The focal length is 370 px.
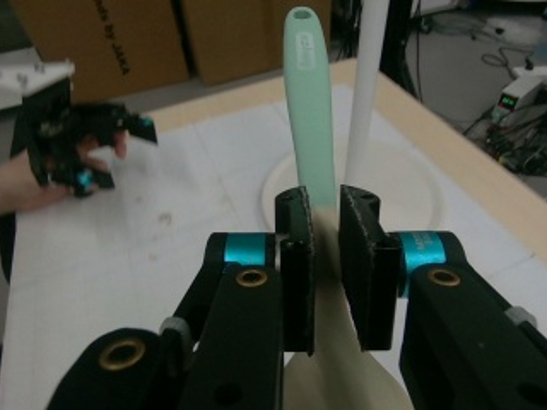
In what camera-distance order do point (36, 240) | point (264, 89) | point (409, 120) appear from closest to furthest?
1. point (36, 240)
2. point (409, 120)
3. point (264, 89)

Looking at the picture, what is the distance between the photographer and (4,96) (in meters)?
1.813

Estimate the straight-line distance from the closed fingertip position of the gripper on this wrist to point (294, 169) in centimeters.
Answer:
36.0

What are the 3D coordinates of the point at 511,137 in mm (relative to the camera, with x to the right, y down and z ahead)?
(952, -269, 1443)

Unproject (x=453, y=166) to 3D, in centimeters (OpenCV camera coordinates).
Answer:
(23.6, -5.0, 47.7)

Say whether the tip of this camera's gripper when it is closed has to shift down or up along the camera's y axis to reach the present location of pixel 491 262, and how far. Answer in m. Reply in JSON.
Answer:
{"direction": "down", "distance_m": 0.051}

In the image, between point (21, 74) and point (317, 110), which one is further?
point (21, 74)

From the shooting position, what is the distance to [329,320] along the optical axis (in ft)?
0.283

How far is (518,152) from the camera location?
1374 millimetres

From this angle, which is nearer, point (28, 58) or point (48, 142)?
point (48, 142)

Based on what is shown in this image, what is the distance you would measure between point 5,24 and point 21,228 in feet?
8.390

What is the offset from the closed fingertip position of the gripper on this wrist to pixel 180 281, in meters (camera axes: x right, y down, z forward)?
(-0.107, 0.071, 0.269)

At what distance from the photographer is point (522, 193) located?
439 mm

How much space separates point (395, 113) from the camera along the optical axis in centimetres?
56.7

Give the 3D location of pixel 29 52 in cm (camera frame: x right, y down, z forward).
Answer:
(-141.9, -89.3, 219.5)

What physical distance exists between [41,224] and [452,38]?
7.791ft

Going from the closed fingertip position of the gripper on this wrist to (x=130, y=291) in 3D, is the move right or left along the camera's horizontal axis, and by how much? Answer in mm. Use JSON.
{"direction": "left", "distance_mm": 155}

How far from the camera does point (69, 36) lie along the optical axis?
165.5 centimetres

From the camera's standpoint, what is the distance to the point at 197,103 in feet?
2.111

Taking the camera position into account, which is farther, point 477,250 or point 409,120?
point 409,120

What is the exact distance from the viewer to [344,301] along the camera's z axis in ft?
0.291

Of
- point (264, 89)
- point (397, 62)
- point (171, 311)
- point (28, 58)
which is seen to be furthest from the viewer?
point (28, 58)

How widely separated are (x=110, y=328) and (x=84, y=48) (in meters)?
1.745

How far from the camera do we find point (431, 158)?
19.22 inches

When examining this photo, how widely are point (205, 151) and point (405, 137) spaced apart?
11.16 inches

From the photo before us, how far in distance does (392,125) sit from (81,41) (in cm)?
167.1

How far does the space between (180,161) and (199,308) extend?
1.541 ft
